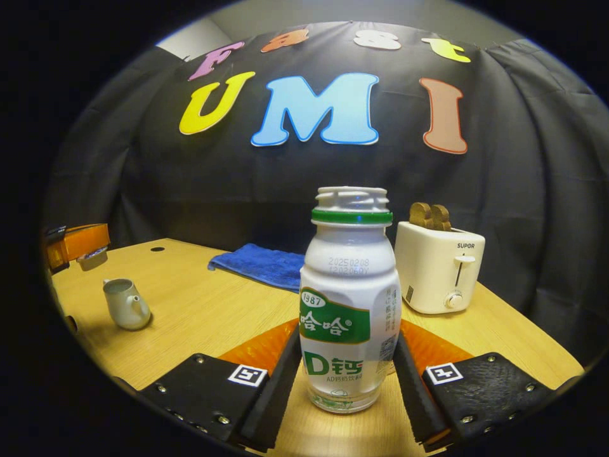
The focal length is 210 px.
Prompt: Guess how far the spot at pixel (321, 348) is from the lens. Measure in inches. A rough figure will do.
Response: 3 inches

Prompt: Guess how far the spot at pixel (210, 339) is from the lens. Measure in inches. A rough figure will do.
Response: 9 inches

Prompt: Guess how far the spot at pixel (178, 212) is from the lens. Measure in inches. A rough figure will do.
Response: 25 inches

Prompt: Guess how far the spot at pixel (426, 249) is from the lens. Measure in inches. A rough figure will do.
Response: 11 inches

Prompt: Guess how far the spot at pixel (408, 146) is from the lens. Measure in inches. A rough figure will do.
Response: 17 inches

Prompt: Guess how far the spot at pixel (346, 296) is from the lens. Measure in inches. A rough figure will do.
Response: 3 inches

